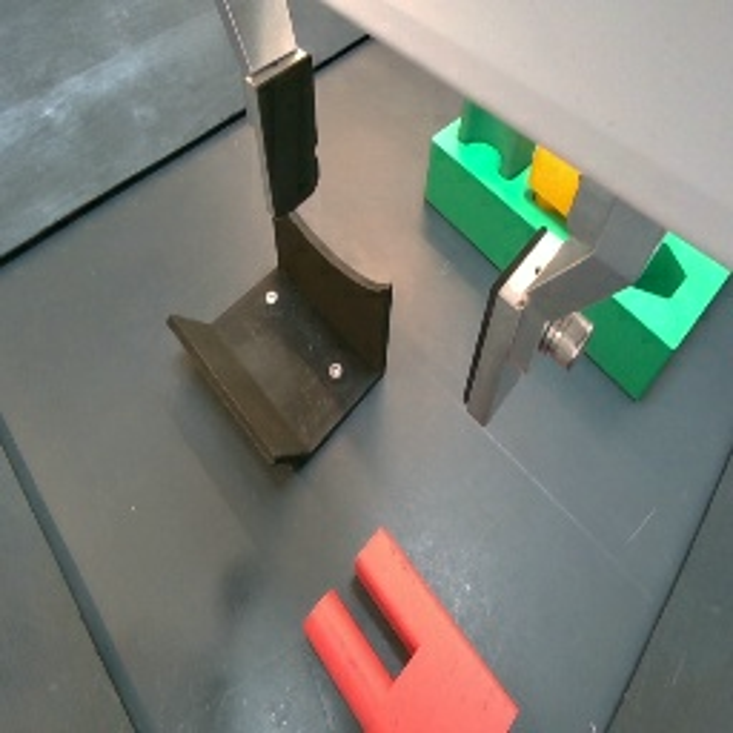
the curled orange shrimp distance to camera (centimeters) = No curled orange shrimp in view
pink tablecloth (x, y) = Can't see any pink tablecloth
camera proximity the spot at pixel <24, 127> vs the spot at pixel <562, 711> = spot at pixel <562, 711>
